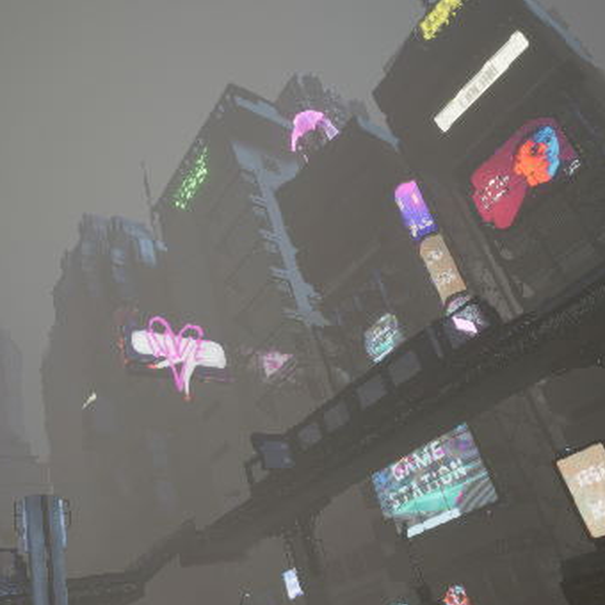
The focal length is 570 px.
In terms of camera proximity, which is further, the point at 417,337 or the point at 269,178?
the point at 269,178

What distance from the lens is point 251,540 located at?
46.0 meters

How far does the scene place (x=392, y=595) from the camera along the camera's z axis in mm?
46511

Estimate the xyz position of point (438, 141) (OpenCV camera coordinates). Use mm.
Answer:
(10261, -11855, 47268)

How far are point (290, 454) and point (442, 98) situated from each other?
1173 inches

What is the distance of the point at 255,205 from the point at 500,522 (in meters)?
51.1

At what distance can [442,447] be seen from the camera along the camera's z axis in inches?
1602

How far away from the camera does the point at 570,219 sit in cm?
3894

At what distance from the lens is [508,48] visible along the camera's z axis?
4360 centimetres

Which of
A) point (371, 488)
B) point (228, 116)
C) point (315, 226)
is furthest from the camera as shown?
point (228, 116)

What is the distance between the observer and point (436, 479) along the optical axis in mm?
40431

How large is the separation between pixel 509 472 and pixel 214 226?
54.4 m

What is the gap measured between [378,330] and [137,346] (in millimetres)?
31518

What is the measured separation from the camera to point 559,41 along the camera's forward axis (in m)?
48.6

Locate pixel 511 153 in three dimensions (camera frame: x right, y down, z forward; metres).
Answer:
(13.41, -9.20, 40.12)

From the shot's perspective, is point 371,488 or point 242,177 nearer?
point 371,488

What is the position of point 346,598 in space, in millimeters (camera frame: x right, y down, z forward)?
(4126, 28063, 50307)

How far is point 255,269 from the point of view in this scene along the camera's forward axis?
7242 centimetres

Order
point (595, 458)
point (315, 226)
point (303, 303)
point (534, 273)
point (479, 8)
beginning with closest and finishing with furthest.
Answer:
point (595, 458) → point (534, 273) → point (479, 8) → point (315, 226) → point (303, 303)

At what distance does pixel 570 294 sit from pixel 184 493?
62689 millimetres

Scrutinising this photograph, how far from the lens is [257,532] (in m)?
44.3

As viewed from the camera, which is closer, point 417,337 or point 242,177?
point 417,337

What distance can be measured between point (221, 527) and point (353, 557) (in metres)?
15.1
